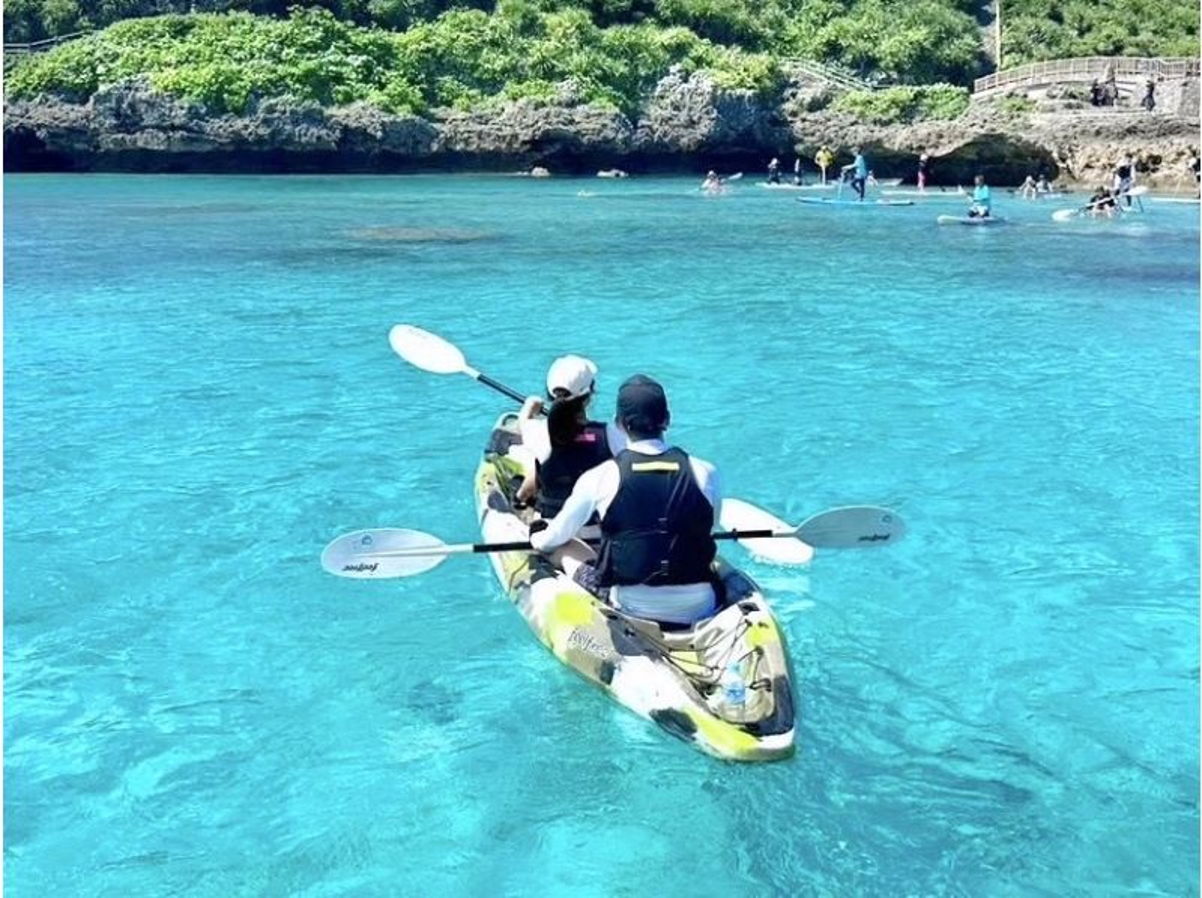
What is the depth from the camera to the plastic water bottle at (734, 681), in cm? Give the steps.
Opposite edges: (730, 663), (735, 706)
Real size parallel to the image plane ≈ 17.8 cm
Size in the image = √((735 - 730)² + (706 - 663)²) = 43 px
Focal length ≈ 1180 px
Depth = focal length · real size / size in the image = 1180 · 17.8 / 43 = 488.5 cm
